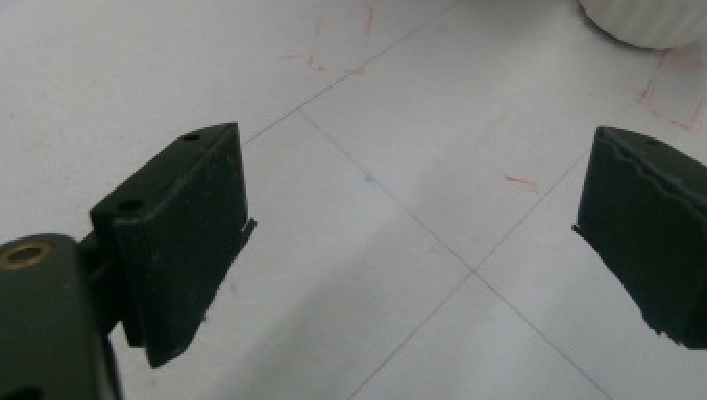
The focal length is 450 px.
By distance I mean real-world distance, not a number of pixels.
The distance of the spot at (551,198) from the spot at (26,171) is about 188 mm.
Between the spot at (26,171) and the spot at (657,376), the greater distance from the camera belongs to the spot at (26,171).
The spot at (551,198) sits 163 mm from the camera.
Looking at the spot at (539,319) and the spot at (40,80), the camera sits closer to the spot at (539,319).
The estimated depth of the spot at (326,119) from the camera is 178 mm.
